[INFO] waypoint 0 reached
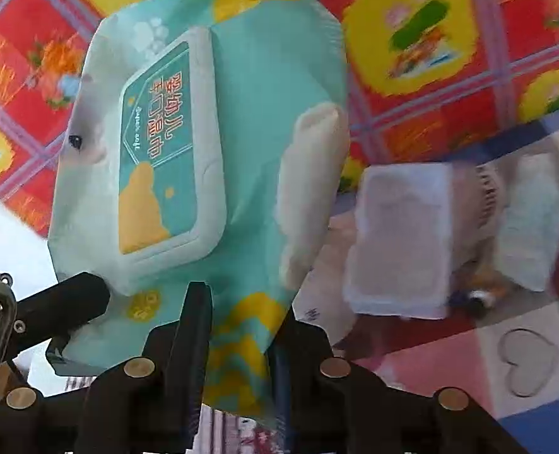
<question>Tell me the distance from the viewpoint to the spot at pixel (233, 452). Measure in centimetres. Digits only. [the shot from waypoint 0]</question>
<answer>34.3</answer>
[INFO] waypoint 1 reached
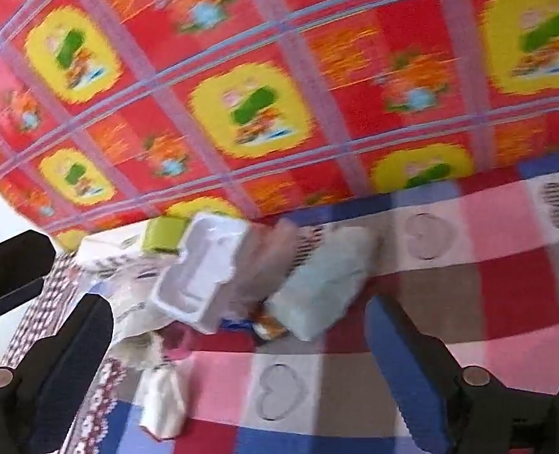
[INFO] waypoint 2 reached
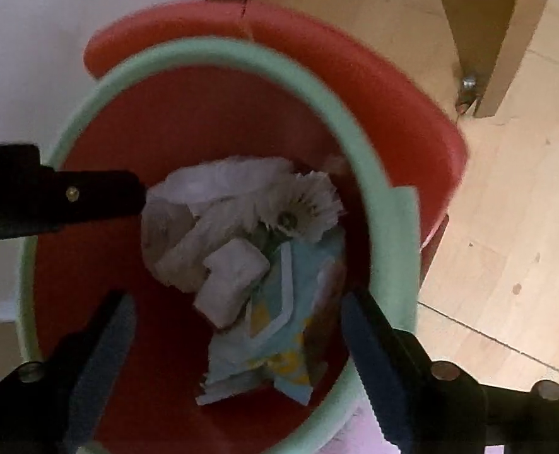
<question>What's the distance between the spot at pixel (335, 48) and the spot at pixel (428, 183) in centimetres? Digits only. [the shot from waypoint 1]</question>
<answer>18.9</answer>
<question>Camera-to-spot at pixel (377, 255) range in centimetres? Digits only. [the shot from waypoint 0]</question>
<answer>30.0</answer>
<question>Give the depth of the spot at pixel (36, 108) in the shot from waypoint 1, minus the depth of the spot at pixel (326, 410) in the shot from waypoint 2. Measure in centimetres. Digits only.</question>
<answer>26.1</answer>
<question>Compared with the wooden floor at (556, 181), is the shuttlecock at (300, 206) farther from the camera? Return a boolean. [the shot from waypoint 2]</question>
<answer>False</answer>
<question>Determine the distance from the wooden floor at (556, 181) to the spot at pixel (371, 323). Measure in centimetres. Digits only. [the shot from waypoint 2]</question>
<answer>62.9</answer>
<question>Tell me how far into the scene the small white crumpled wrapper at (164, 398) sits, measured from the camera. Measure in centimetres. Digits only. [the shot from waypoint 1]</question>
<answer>35.9</answer>
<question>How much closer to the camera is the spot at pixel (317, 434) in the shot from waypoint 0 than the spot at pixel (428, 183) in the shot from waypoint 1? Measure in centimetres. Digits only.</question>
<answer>34.5</answer>
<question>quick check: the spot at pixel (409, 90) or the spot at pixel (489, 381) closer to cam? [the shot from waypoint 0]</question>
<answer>spot at pixel (489, 381)</answer>
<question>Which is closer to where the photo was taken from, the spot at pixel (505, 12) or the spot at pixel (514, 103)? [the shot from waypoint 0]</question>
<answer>spot at pixel (505, 12)</answer>
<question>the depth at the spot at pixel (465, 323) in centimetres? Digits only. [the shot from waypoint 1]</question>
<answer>30.1</answer>
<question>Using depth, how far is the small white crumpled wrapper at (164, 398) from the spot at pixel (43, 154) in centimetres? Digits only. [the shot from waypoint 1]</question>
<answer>37.5</answer>
